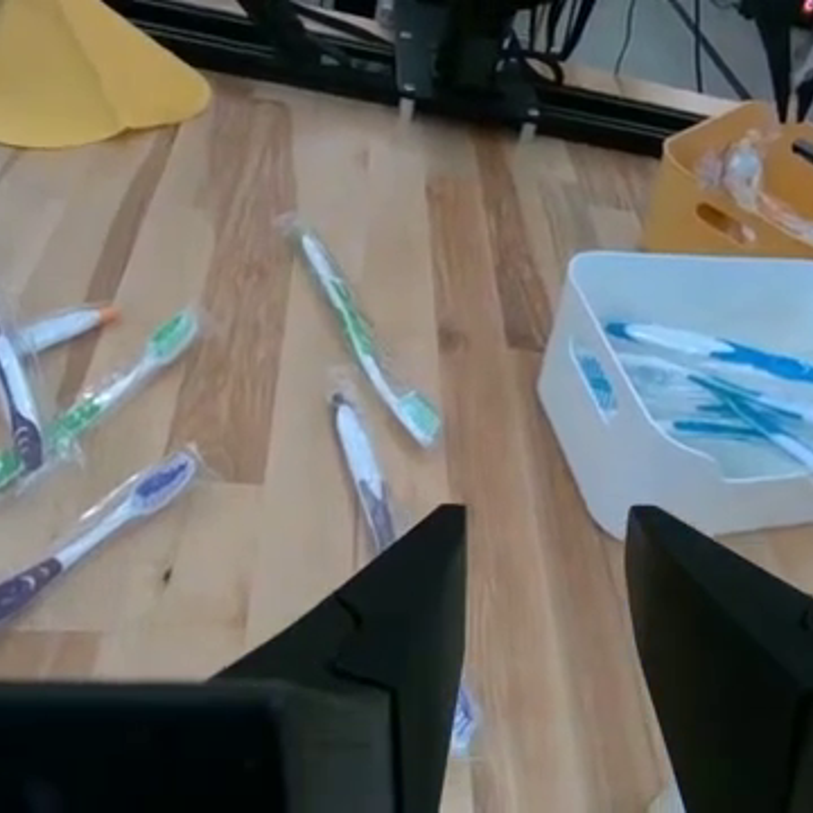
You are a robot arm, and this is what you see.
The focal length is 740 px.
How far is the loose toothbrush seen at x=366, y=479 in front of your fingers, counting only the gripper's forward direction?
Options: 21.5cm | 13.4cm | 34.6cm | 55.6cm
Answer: 21.5cm
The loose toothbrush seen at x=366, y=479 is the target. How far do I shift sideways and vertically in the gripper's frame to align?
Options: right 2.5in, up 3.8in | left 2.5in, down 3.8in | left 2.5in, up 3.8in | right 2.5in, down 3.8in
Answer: left 2.5in, down 3.8in
